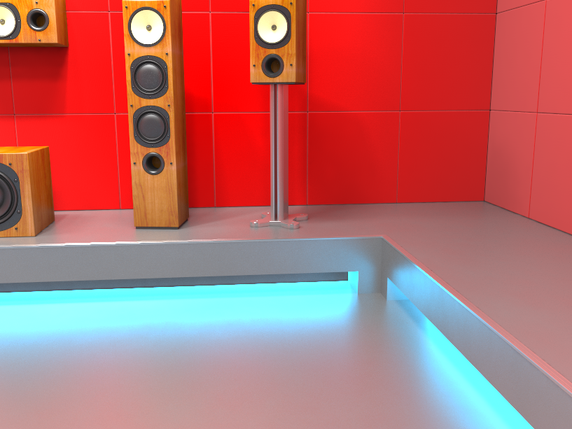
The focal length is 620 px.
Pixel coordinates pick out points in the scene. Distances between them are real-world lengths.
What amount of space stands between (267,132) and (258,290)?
95cm

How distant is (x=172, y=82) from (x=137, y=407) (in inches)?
57.6

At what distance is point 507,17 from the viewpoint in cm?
320

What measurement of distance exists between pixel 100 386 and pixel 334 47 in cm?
214

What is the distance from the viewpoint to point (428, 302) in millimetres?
2086

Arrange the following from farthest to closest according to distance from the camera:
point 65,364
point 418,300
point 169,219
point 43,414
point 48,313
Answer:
1. point 169,219
2. point 48,313
3. point 418,300
4. point 65,364
5. point 43,414

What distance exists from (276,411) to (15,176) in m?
1.59

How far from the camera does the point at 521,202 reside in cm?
308

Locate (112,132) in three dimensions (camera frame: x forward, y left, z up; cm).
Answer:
(319, 90, 42)

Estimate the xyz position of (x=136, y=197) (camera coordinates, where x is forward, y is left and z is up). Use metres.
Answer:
(2.76, 0.67, 0.08)

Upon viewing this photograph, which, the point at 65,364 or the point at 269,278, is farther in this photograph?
the point at 269,278

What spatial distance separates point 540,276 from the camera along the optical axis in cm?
206

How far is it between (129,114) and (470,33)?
1843 millimetres

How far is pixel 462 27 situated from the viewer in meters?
3.30

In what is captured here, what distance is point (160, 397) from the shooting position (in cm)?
175

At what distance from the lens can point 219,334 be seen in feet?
7.28

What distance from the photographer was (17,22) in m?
2.83

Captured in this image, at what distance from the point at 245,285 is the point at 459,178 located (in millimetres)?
1424

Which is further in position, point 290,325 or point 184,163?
point 184,163

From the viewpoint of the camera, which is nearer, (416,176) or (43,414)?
(43,414)

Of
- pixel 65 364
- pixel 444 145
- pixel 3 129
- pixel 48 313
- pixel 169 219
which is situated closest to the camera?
pixel 65 364

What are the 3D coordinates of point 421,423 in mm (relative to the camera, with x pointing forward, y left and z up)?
(1619, -352, -545)

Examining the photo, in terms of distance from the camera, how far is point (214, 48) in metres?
3.18
